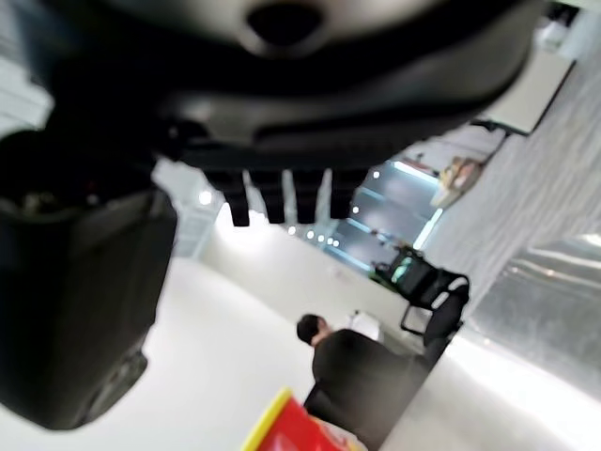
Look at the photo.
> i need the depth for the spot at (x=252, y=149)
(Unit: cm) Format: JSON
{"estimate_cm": 6.6}
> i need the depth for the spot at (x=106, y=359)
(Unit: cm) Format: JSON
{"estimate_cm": 7.0}
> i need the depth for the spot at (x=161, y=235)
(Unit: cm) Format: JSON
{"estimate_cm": 6.7}
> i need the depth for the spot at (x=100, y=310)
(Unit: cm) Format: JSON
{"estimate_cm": 6.2}
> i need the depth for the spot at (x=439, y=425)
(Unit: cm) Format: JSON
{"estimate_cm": 38.3}
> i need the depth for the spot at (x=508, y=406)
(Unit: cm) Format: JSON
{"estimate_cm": 27.6}
